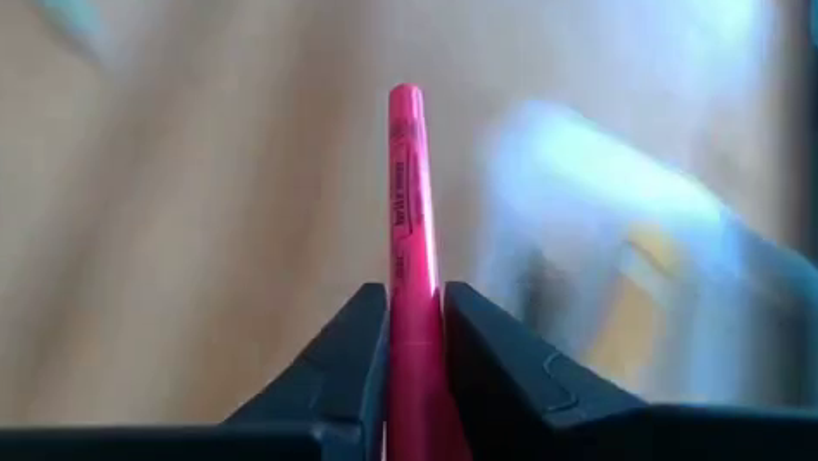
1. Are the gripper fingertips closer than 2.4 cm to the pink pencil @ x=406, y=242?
yes
